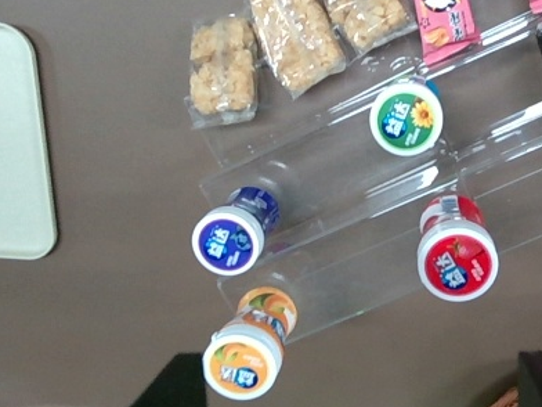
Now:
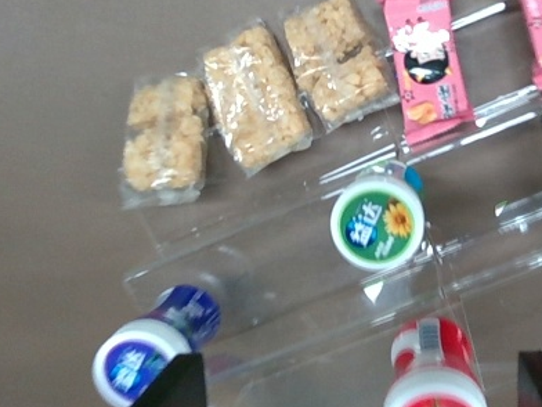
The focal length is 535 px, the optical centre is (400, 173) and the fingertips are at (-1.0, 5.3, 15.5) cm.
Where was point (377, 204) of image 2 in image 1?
[406, 103]
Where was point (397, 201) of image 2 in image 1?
[421, 100]
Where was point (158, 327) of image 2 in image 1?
[237, 210]
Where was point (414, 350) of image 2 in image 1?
[438, 215]
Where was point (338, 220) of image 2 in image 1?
[375, 117]
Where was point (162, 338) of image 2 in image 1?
[241, 218]
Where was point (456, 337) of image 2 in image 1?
[471, 206]
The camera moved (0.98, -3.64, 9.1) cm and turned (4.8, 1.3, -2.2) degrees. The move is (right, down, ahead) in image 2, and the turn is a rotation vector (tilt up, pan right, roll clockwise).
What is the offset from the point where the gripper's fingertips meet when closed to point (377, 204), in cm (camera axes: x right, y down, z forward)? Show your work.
In image 1: (406, 103)
Lens distortion: small
With the camera's turn undone = (406, 103) rotated by (-4.8, -1.3, 2.2) degrees = (396, 148)
Shift in y = 148 - 204 = -56 px
Pixels from centre = 148 - 173 = -25 px
Depth = (focal length * move down - pixels from centre * move ahead) / shift = (535 * (-3.64) - (-25) * 9.1) / (-56) = (-1947.4 - (-227.5)) / (-56) = -1719.9 / (-56) = 30.7 cm
Right of the camera = (x - centre x) * depth / focal length = (377 - 400) * 30.7 / 535 = -1.3 cm
Down from the camera = (y - centre y) * depth / focal length = (204 - 173) * 30.7 / 535 = 1.8 cm
From the fingertips = (right, down, depth) - fingertips = (-1.3, 1.8, 30.7) - (-1.0, 5.3, 15.5) = (-0.3, -3.5, 15.2) cm
Between the fingers? no
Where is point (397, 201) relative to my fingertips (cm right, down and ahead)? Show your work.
In image 1: (421, 100)
Lens distortion: small
With the camera's turn undone = (421, 100) rotated by (-4.8, -1.3, 2.2) degrees = (411, 146)
Shift in y = 146 - 201 = -55 px
Pixels from centre = 146 - 173 = -27 px
Depth = (focal length * move down - pixels from centre * move ahead) / shift = (535 * (-3.64) - (-27) * 9.1) / (-55) = (-1947.4 - (-245.7)) / (-55) = -1701.7 / (-55) = 30.9 cm
Right of the camera = (x - centre x) * depth / focal length = (397 - 400) * 30.9 / 535 = -0.2 cm
Down from the camera = (y - centre y) * depth / focal length = (201 - 173) * 30.9 / 535 = 1.6 cm
From the fingertips = (right, down, depth) - fingertips = (-0.2, 1.6, 30.9) - (-1.0, 5.3, 15.5) = (0.8, -3.7, 15.4) cm
Between the fingers? no
